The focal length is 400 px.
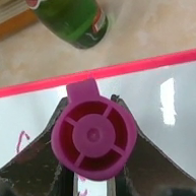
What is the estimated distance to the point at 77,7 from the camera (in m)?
0.465

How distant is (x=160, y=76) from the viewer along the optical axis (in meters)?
0.198

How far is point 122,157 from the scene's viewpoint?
0.258 feet

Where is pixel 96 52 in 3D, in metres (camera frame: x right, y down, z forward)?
(-0.001, -0.060, 0.512)

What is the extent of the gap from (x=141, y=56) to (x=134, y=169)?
1.306ft

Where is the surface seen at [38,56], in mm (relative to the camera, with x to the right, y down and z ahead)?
(-86, -61, 570)

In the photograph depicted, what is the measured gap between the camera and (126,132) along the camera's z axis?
0.080 meters

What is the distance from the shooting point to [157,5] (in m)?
0.489

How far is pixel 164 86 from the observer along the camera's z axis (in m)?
0.199

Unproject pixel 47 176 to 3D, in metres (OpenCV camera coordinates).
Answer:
(-0.010, 0.015, 0.080)

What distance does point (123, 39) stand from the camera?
498mm

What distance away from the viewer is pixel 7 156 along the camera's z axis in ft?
0.855

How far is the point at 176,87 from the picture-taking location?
0.644ft
